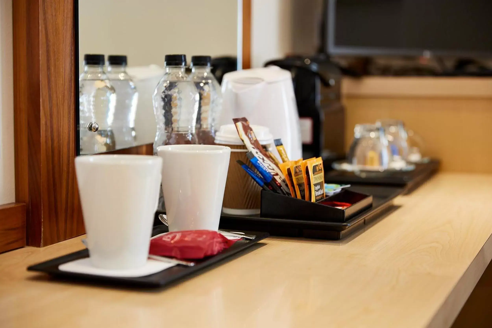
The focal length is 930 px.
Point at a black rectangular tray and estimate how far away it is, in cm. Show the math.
Pixel: (145, 280)
Edges: (29, 270), (267, 234)
Size in pixels = sqrt((267 - 29)^2 + (270 - 234)^2) = 241 px
Real size: about 23.8 cm
Distance = focal length * real size / size in pixels = 930 * 23.8 / 241 = 91.8 cm
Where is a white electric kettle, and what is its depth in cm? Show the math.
Pixel: (264, 104)
Edges: (227, 73), (301, 143)
Size in pixels = sqrt((301 - 227)^2 + (143 - 73)^2) = 102 px
Real size: about 15.2 cm
Distance = focal length * real size / size in pixels = 930 * 15.2 / 102 = 138.6 cm
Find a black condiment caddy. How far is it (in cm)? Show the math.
Pixel: (314, 209)
Edges: (261, 208), (372, 205)
Size in pixels = sqrt((372 - 261)^2 + (208 - 205)^2) = 111 px
Real size: about 13.6 cm
Distance = focal length * real size / size in pixels = 930 * 13.6 / 111 = 113.9 cm
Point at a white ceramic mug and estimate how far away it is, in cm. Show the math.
Pixel: (118, 207)
Edges: (118, 155), (118, 269)
Size in pixels = 269 - 155 = 114 px
Real size: about 11.0 cm
Distance = focal length * real size / size in pixels = 930 * 11.0 / 114 = 89.7 cm
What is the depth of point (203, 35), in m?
1.50
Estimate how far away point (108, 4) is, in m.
1.21
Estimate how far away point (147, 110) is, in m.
1.30
